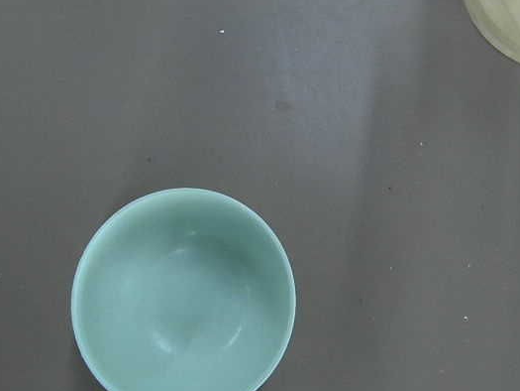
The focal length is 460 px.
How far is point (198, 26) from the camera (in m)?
0.375
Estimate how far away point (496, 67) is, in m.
0.366
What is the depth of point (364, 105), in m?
0.360
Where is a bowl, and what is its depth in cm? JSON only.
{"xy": [184, 290], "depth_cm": 32.6}
